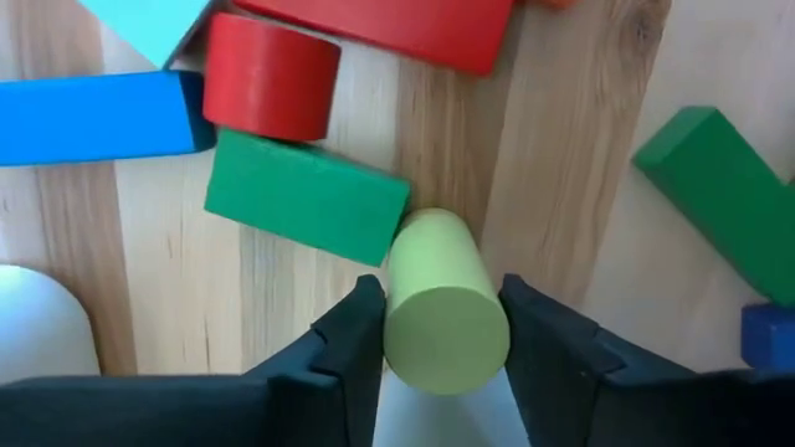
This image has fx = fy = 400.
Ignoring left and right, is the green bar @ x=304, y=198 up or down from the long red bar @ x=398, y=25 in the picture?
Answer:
down
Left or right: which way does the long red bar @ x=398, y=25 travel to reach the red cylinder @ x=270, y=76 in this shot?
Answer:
left
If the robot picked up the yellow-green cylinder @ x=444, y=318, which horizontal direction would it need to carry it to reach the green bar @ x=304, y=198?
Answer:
left
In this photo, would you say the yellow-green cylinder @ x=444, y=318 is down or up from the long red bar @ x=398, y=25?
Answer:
down
